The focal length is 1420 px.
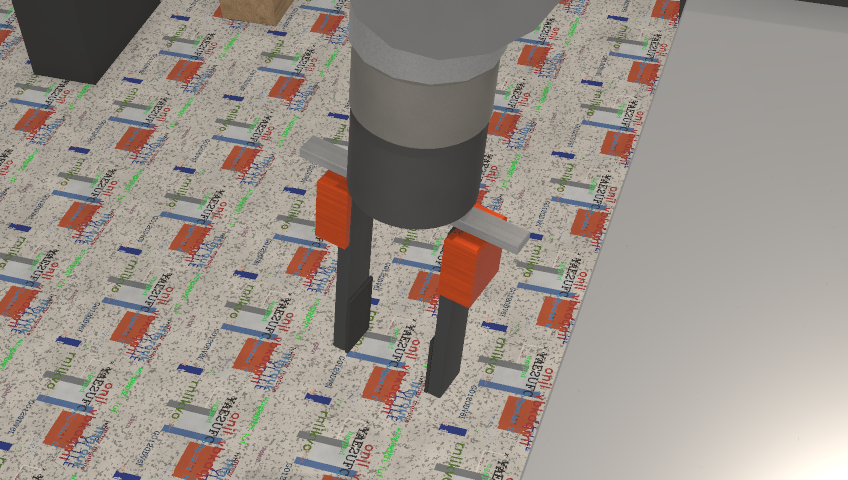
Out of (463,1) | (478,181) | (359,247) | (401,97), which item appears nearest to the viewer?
(463,1)

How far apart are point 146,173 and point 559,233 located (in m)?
0.794

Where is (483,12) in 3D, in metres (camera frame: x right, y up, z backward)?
(0.023, 0.090, -0.562)

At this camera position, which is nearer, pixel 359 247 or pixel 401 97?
pixel 401 97

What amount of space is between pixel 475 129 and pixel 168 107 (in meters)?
2.272

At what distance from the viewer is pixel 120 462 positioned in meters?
2.202

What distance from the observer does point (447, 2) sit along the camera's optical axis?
556mm

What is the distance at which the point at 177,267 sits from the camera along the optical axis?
2.506 metres

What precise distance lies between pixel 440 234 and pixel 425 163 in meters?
1.891

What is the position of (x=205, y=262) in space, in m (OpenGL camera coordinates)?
(-0.386, -0.040, -2.512)

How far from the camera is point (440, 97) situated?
2.009ft

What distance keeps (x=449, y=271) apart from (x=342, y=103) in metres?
2.149

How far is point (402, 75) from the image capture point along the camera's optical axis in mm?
603

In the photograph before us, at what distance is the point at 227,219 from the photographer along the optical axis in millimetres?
2589

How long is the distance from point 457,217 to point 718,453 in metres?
0.438

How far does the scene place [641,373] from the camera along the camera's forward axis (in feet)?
3.567

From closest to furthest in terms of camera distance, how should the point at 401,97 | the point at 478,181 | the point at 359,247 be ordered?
the point at 401,97, the point at 478,181, the point at 359,247

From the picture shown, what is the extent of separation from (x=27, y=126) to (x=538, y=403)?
122.3cm

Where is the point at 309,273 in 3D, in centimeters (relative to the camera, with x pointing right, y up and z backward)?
(-19.9, -5.8, -247.8)

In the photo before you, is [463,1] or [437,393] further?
[437,393]

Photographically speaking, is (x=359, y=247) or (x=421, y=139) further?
(x=359, y=247)

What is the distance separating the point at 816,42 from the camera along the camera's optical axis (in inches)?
54.11

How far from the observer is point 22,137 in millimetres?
2793
